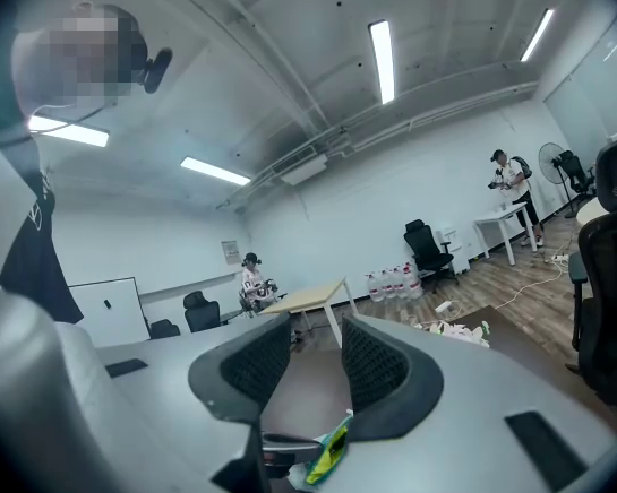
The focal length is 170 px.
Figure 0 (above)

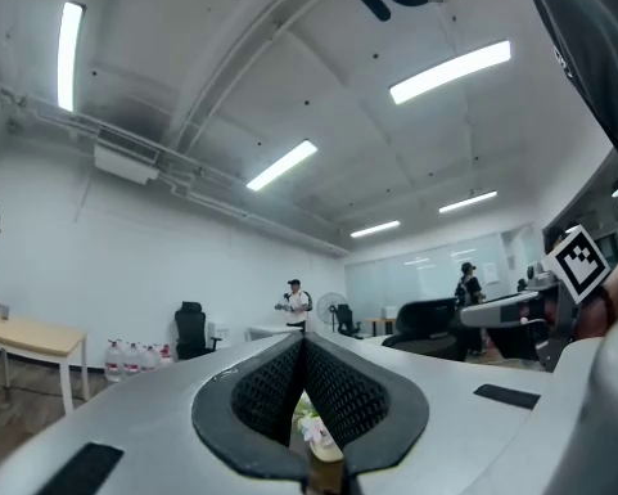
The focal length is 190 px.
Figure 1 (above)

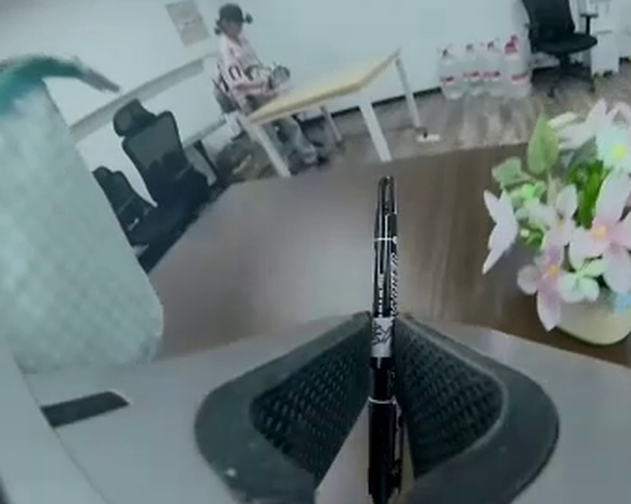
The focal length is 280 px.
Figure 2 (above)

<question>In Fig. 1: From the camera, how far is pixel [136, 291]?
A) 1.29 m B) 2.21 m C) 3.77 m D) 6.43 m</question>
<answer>B</answer>
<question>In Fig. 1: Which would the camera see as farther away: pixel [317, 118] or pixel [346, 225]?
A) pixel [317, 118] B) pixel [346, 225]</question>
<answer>B</answer>
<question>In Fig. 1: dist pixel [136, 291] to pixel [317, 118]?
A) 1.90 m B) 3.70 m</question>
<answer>B</answer>
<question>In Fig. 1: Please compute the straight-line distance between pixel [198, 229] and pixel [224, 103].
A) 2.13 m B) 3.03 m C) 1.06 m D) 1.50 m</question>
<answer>A</answer>
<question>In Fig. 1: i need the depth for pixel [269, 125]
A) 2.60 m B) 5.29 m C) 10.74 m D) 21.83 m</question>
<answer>A</answer>
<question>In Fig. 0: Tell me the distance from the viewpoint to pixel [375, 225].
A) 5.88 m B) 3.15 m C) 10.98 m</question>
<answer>B</answer>
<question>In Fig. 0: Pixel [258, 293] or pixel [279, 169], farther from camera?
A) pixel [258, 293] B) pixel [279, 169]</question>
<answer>B</answer>
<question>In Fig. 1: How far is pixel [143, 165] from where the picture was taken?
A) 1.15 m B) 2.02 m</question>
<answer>B</answer>
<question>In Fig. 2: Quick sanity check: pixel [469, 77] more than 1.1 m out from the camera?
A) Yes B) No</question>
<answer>A</answer>
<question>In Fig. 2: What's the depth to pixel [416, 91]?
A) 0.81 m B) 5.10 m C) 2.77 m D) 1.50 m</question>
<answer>C</answer>
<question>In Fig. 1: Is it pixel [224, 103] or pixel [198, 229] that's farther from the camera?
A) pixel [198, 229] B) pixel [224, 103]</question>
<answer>A</answer>
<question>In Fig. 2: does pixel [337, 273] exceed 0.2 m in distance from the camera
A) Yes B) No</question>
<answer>A</answer>
